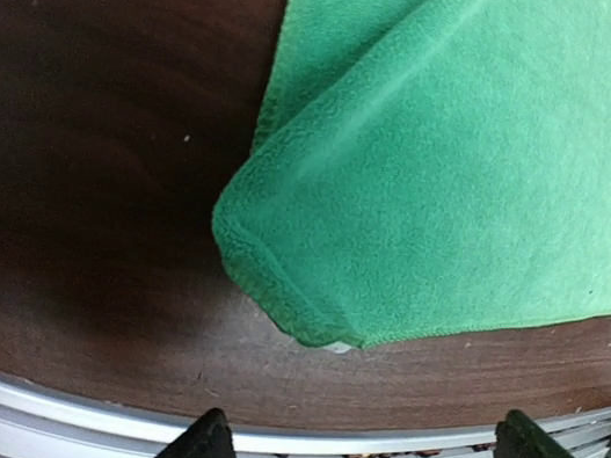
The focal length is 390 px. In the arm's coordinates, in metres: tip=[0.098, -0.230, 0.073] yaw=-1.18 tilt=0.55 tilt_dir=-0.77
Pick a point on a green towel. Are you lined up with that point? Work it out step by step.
Green towel: at (481, 157)
Where the gripper would land: (283, 333)
Gap right in the picture ≈ 0.097 m
Gap up in the picture ≈ 0.069 m
Picture right, in the arm's axes = (cos(yaw), sin(yaw)) = (cos(-1.18), sin(-1.18)) = (0.381, -0.925)
Picture up, in the arm's axes = (-sin(yaw), cos(yaw)) = (0.925, 0.381)
Move = gap right × picture right + gap up × picture up = 0.097 × (0.381, -0.925) + 0.069 × (0.925, 0.381) = (0.101, -0.063) m
Target = tip + move = (0.098, -0.230) + (0.101, -0.063) = (0.199, -0.293) m
Distance to move = √(0.101² + (-0.063)²) = 0.119 m
Lined up (within 0.02 m)? 0.119 ≥ 0.02, so no
